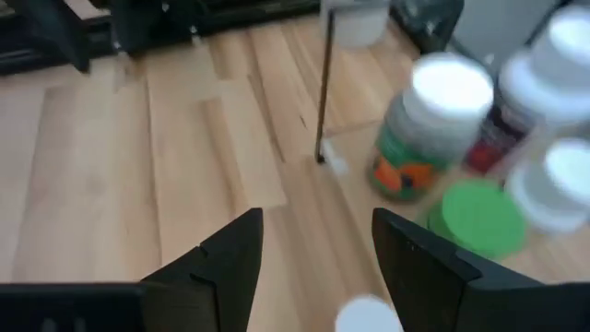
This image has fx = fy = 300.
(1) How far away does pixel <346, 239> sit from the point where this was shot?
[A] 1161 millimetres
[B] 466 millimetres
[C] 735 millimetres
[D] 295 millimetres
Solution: D
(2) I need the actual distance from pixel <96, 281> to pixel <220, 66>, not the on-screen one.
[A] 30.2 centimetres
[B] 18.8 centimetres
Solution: A
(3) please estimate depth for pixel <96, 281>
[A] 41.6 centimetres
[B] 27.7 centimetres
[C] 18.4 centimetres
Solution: B
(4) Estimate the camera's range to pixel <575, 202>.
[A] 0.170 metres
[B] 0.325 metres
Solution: A
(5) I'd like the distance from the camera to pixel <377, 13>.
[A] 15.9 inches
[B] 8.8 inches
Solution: A
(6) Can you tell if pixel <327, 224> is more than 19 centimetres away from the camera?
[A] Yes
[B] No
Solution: A
